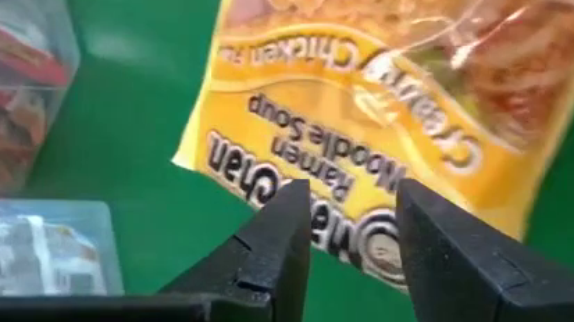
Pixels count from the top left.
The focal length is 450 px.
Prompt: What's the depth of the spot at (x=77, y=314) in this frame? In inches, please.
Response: 1.5 inches

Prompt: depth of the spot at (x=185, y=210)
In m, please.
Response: 0.285 metres

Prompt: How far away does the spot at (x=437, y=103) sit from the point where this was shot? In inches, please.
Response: 5.0 inches

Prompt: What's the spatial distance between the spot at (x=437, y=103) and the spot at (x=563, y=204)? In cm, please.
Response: 5.0 centimetres

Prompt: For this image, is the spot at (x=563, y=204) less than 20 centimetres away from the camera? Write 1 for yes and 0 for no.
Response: 1

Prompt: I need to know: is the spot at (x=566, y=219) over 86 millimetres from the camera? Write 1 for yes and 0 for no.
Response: 1

